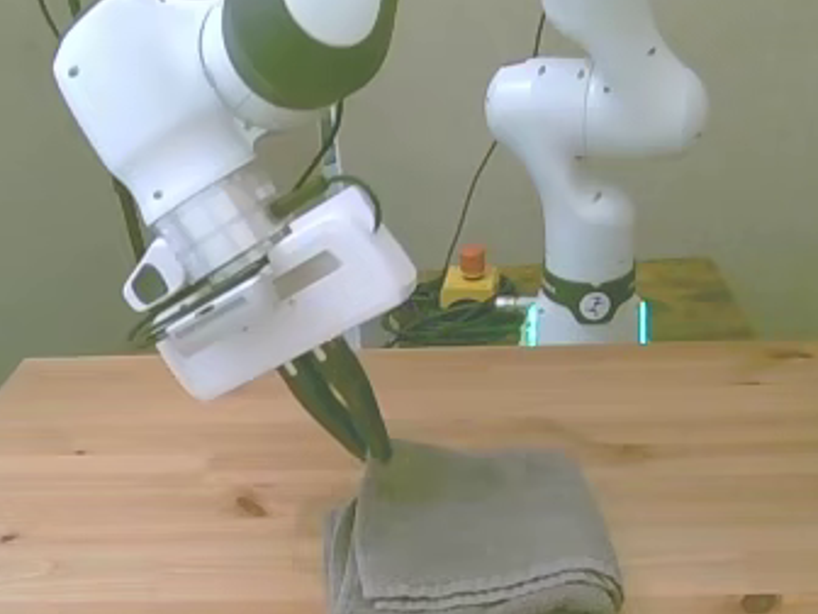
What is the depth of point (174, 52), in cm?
59.7
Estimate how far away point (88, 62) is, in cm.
57.7
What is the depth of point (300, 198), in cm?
62.0
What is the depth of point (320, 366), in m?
0.673
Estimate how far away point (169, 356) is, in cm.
69.2
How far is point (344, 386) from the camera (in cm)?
67.5
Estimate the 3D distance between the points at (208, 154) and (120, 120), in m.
0.055
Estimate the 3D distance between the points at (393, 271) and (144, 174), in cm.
16.8
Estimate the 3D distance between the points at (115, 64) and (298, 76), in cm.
11.5
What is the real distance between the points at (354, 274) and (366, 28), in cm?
14.9
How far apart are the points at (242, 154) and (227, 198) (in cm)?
3.5
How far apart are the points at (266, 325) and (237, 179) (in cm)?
10.2
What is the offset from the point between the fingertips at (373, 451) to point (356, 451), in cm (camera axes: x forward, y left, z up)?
-0.9, 1.2, 0.0
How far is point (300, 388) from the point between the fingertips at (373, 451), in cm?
7.3
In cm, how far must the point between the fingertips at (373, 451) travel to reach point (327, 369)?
7.7
